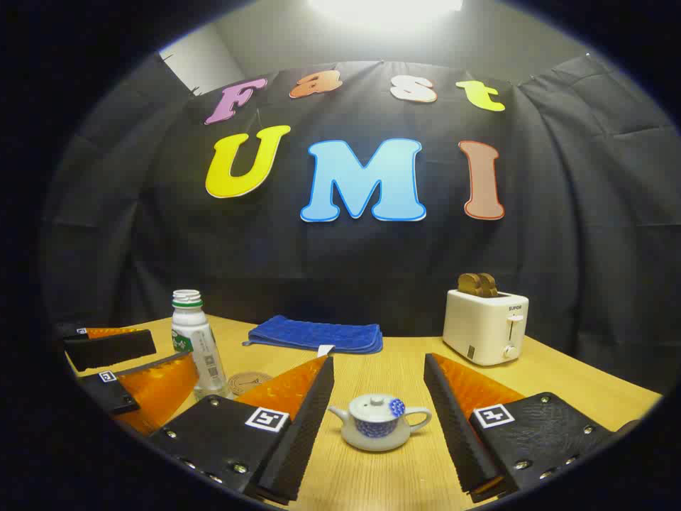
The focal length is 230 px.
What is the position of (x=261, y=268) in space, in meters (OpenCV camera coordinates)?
(-0.232, 0.042, 0.629)

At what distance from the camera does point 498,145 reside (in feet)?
1.992

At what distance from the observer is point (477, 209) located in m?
0.585

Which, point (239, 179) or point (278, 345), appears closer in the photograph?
point (278, 345)

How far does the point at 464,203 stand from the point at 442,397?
2.141 ft

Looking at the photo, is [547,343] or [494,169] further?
[494,169]

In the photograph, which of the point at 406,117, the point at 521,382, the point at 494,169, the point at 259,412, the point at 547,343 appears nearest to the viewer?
the point at 259,412

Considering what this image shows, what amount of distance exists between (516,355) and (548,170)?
74.3cm

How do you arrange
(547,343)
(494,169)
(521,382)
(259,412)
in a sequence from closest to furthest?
(259,412), (521,382), (547,343), (494,169)

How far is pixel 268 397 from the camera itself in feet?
0.280

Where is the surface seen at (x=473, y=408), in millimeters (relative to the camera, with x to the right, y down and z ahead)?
(53, 74, 61)

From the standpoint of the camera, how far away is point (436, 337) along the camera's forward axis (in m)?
0.513

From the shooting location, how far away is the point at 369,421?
0.418 feet

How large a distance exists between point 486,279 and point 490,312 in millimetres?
118

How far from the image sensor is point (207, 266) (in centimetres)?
65.3

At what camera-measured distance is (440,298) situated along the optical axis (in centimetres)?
56.3

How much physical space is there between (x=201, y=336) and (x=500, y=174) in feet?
2.968

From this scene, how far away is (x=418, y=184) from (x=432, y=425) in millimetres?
641

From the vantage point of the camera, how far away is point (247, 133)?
673 millimetres

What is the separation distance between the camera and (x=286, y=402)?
81mm

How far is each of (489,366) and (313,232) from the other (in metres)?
0.554

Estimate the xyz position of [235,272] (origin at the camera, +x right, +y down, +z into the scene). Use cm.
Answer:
(-32.8, 5.7, 64.2)

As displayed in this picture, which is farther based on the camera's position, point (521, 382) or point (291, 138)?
point (291, 138)
